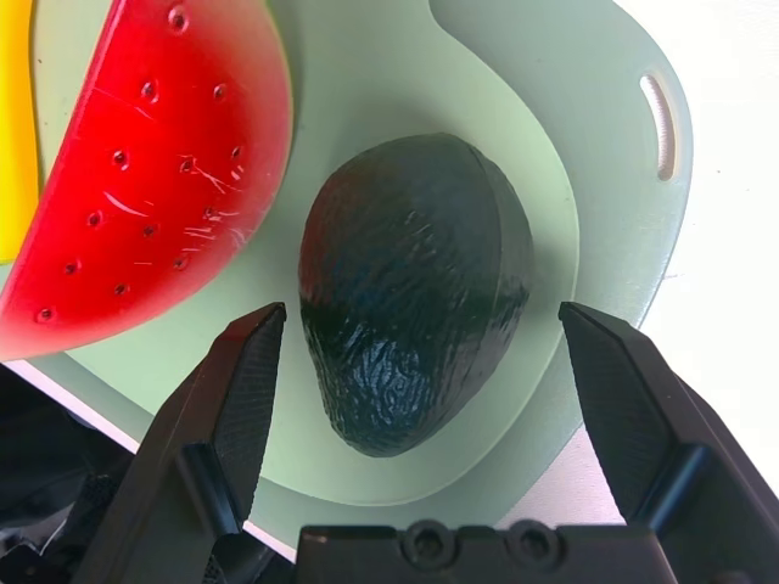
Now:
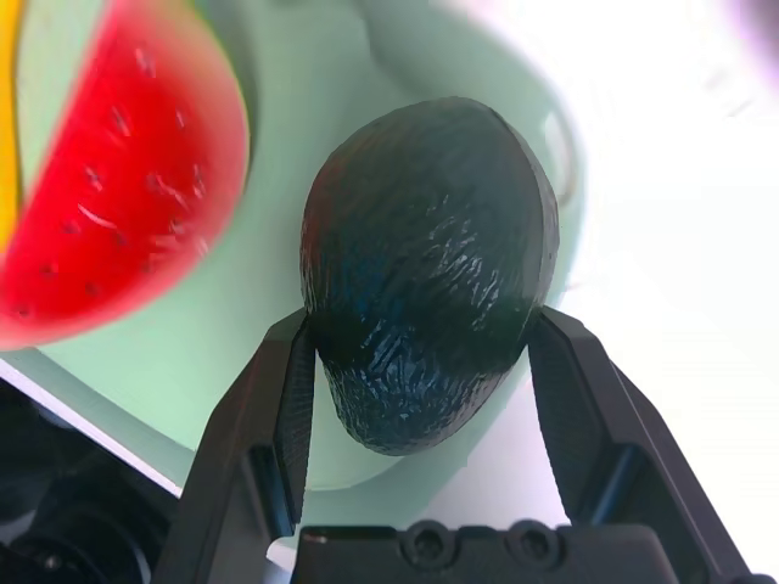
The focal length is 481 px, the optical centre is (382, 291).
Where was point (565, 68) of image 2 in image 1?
[666, 21]
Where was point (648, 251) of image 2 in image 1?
[764, 236]
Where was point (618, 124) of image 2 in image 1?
[732, 86]
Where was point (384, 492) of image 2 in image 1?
[443, 508]
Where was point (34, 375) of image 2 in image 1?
[60, 379]
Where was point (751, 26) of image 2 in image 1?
out of view
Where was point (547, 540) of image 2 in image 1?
on the gripper
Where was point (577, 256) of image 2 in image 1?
[675, 243]
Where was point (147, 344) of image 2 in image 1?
[180, 347]
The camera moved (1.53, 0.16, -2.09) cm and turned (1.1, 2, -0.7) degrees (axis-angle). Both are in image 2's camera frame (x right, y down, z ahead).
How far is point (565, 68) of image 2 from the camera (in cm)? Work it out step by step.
Match in image 1: (666, 21)
Lens distortion: small
Corrected for the turn = (666, 21) rotated by (-1.1, -2, 0.7) degrees = (644, 41)
Parallax in x = 644 − 565 = 79 px
Pixels from centre = 644 − 382 = 262 px
Depth = (focal length × move right − pixels from centre × move ahead) ÷ parallax = (481 × 1.53 − 262 × (-2.09)) ÷ 79 = (735.93 − (-547.58)) ÷ 79 = 1283.51 ÷ 79 = 16.2 cm
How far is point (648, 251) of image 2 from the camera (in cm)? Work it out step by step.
Match in image 1: (764, 236)
Lens distortion: small
Corrected for the turn = (764, 236) rotated by (-1.1, -2, 0.7) degrees = (737, 251)
Parallax in x = 737 − 648 = 89 px
Pixels from centre = 737 − 382 = 355 px
Depth = (focal length × move right − pixels from centre × move ahead) ÷ parallax = (481 × 1.53 − 355 × (-2.09)) ÷ 89 = (735.93 − (-741.95)) ÷ 89 = 1477.88 ÷ 89 = 16.6 cm
